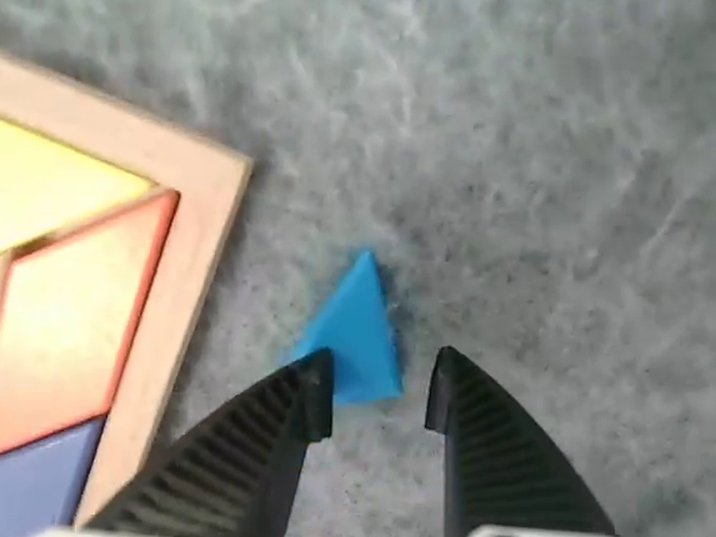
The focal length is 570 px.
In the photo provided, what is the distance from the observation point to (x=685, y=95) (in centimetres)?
10.8

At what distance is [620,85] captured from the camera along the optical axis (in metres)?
0.107

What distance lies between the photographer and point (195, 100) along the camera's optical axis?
10.8cm

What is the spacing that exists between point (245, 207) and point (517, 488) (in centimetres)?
7.1

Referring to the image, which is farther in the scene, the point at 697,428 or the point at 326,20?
the point at 697,428

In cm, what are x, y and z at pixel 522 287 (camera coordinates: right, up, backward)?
(3.5, -0.4, -12.0)

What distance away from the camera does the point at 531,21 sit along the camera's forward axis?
104 millimetres

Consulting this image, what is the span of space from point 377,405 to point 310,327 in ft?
0.081

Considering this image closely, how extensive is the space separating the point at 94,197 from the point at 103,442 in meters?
0.054

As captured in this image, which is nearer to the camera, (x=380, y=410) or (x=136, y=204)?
(x=136, y=204)

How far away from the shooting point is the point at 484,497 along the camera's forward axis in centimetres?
8.4

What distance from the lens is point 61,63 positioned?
0.106 meters

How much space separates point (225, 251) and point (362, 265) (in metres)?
0.029

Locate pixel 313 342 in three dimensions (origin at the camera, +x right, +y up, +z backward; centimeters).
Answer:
(-0.9, -1.6, -11.9)

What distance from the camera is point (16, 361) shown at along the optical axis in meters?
0.113

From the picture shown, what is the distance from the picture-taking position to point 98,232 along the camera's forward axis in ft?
0.344

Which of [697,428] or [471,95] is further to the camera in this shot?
[697,428]

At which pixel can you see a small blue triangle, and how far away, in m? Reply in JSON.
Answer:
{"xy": [355, 331], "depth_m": 0.116}
